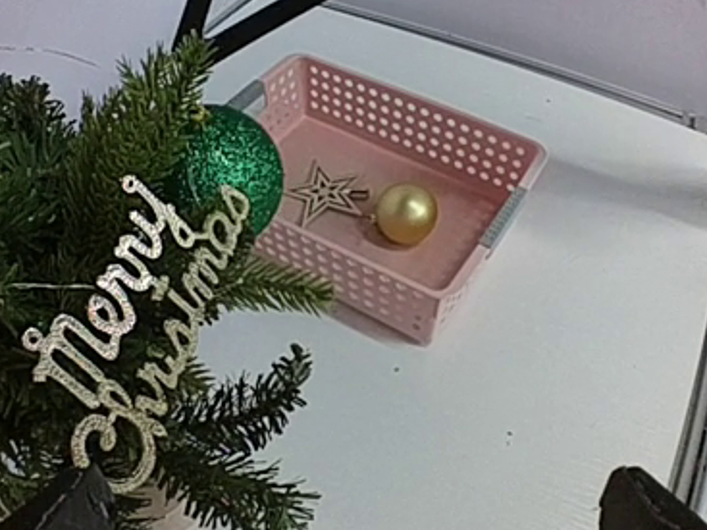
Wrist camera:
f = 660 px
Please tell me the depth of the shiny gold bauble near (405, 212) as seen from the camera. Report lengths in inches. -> Looking through the camera, the shiny gold bauble near (405, 212) is about 23.3 in away.
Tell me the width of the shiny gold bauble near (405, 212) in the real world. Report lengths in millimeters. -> The width of the shiny gold bauble near (405, 212) is 56 mm.
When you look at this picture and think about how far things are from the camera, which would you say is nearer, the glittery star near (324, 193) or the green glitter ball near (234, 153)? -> Between the green glitter ball near (234, 153) and the glittery star near (324, 193), the nearer to the camera turns out to be the green glitter ball.
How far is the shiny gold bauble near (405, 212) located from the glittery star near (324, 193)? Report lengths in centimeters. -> The actual distance between the shiny gold bauble near (405, 212) and the glittery star near (324, 193) is close to 10.6 cm.
